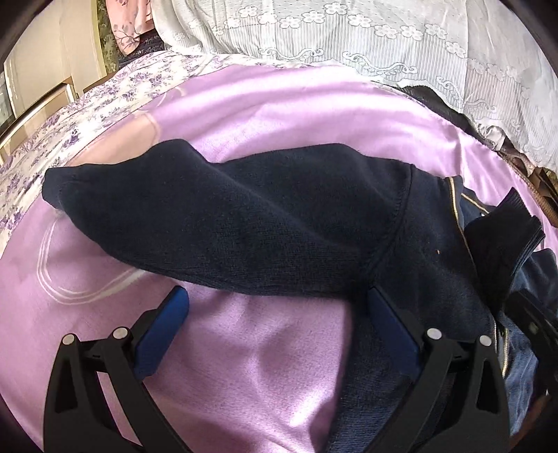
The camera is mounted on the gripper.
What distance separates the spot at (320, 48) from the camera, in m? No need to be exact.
approximately 0.36 m
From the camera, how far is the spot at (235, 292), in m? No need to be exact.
approximately 0.10 m
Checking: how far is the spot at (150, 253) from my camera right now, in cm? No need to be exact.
approximately 11 cm
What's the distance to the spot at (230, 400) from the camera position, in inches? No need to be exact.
approximately 3 in
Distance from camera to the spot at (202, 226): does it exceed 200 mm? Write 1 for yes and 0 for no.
0
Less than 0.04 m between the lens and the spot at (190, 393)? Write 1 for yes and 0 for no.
0
